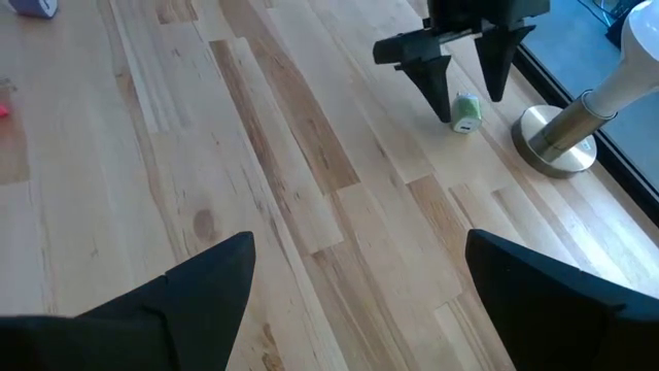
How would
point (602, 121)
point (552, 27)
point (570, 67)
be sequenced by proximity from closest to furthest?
point (602, 121) < point (570, 67) < point (552, 27)

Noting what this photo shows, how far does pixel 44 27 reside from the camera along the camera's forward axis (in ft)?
1.163

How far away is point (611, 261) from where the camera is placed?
36.3 centimetres

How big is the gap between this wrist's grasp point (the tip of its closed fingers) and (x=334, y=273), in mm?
194

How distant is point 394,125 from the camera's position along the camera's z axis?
1.286 ft

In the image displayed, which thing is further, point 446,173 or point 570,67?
point 570,67

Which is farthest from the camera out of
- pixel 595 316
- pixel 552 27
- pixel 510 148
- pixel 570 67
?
pixel 552 27

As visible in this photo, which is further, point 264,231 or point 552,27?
point 552,27

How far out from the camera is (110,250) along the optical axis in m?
0.264

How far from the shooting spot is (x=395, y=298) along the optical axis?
0.294 meters

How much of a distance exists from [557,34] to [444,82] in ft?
8.951

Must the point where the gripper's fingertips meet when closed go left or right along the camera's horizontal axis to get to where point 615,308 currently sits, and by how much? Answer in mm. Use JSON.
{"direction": "right", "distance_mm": 40}

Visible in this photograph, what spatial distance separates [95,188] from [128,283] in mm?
93

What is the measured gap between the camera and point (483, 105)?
0.441 meters

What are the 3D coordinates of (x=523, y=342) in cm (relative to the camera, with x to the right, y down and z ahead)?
(4.6, 3.9, 8.1)

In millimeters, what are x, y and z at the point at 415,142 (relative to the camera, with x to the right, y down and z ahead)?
(91, -48, 386)

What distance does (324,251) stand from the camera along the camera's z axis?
0.987 feet

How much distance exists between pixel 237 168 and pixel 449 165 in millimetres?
232

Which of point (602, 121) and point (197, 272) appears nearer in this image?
point (197, 272)

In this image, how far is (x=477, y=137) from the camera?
0.410 m

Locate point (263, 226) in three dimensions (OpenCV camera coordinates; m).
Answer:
(-0.066, 0.037, 0.301)

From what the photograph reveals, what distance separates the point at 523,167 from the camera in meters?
0.403

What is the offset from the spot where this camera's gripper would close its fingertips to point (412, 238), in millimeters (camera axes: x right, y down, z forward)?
(63, 34, 216)

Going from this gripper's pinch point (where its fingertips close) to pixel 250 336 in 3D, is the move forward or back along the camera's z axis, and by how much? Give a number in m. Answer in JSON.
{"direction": "forward", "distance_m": 0.147}

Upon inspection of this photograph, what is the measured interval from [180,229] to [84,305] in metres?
0.084

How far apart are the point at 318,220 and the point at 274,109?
13.6cm

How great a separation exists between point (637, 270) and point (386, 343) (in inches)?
12.09
